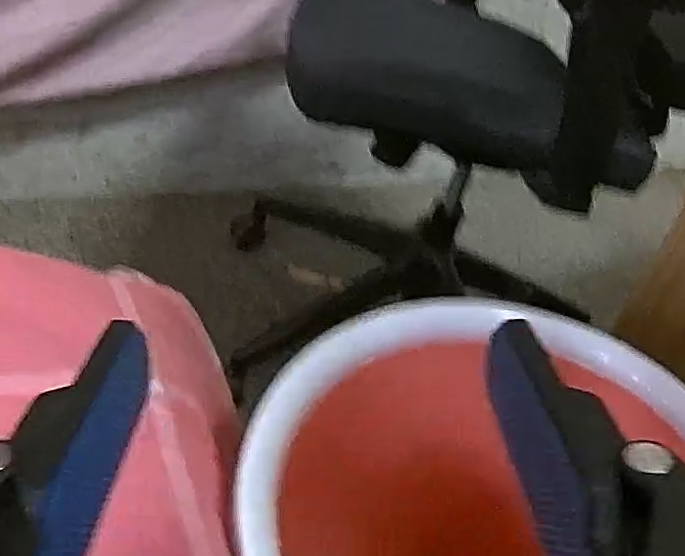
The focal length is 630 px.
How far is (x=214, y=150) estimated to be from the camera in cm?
117.4

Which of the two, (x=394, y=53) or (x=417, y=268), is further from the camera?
(x=417, y=268)

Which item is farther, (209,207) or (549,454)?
(209,207)

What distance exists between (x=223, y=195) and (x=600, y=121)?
0.852 m

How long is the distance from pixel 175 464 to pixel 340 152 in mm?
1119

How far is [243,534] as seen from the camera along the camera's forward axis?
0.754ft

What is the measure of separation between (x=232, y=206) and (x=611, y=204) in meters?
1.051

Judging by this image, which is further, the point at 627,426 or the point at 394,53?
the point at 394,53

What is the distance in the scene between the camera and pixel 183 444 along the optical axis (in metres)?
0.251

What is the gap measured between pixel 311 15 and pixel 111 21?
35.6 cm

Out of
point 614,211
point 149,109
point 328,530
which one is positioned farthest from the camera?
point 614,211

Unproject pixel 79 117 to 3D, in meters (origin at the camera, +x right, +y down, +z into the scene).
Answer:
(-0.464, -0.272, 1.013)

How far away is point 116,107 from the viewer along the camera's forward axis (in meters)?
1.029

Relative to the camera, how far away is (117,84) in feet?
3.085

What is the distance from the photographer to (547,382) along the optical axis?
0.102m

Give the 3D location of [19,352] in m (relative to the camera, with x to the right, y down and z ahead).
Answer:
(-0.141, 0.037, 0.252)

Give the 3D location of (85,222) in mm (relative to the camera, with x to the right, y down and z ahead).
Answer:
(-465, -91, 1073)

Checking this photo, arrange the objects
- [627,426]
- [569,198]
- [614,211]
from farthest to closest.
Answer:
[614,211], [569,198], [627,426]

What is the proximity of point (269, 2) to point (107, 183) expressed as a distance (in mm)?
459

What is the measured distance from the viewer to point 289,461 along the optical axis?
288mm

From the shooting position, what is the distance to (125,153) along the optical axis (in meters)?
1.096

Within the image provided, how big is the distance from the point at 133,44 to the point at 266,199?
35.4cm

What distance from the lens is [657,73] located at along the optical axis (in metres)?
0.617
